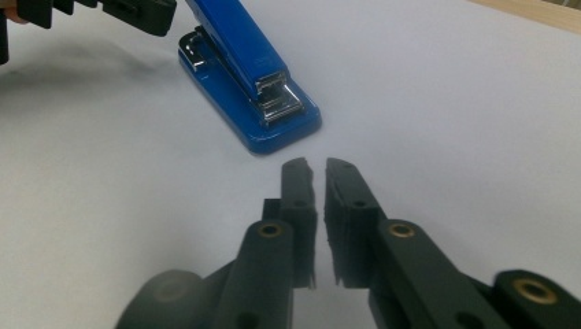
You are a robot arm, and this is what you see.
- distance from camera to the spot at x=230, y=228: 0.14 m
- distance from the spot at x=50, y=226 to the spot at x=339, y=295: 0.15 m
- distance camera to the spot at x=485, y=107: 0.19 m
